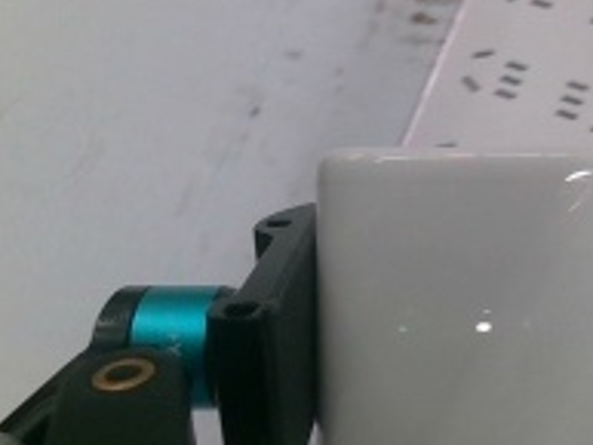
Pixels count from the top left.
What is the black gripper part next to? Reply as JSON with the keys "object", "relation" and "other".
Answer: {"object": "black gripper part", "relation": "next to", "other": "glossy white object"}
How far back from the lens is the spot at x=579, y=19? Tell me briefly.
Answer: The camera is 251 mm from the spot at x=579, y=19.
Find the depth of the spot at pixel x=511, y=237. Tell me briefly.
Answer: The depth is 84 mm.
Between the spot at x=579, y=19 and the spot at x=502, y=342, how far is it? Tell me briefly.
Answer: Looks like 211 mm.
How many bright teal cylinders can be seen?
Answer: Just one
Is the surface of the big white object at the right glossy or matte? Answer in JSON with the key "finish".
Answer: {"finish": "glossy"}
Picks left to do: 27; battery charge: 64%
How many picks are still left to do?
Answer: There are 27 picks left to do.
